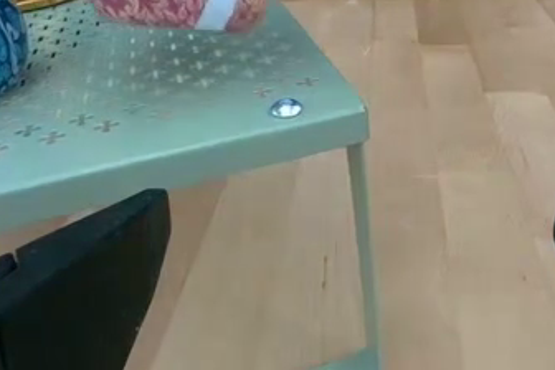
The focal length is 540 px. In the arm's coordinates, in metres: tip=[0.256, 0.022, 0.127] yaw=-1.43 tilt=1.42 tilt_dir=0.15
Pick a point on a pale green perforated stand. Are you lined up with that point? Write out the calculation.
Pale green perforated stand: pixel (108, 132)
Spot straight below the gripper: below the image
Gap right in the image ≈ -0.071 m
Gap up in the image ≈ 0.053 m
Image right, in the arm's axes = (cos(yaw), sin(yaw)) = (cos(-1.43), sin(-1.43)) = (0.140, -0.990)
Image up, in the arm's axes = (-sin(yaw), cos(yaw)) = (0.990, 0.140)
Move = gap right × image right + gap up × image up = -0.071 × (0.140, -0.990) + 0.053 × (0.990, 0.140) = (0.043, 0.078) m
Goal = tip + move = (0.256, 0.022) + (0.043, 0.078) = (0.299, 0.100) m
Distance to move = √(0.043² + 0.078²) = 0.089 m
Lined up (within 0.02 m)? 0.089 ≥ 0.02, so no
